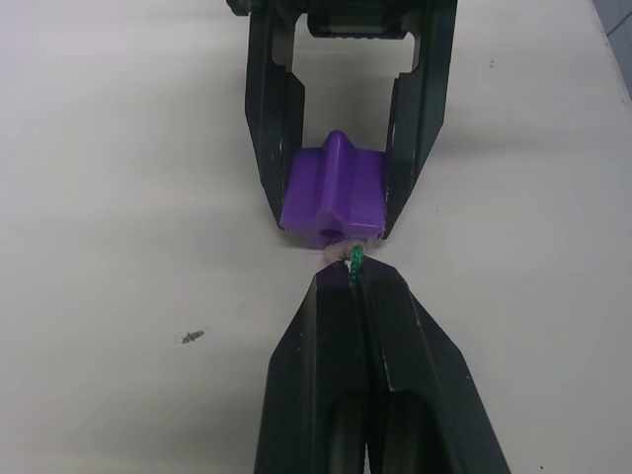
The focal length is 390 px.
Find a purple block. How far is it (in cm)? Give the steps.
Position in the image: (334, 204)
Edge pixels: (287, 189), (382, 189)
Apparent size = 382 - 287 = 95 px
True size ~ 3.1 cm
Distance = focal length * true size / apparent size = 390 * 3.1 / 95 = 12.7 cm
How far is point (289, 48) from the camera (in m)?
0.137
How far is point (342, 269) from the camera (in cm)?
9.0
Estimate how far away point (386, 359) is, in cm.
6.0
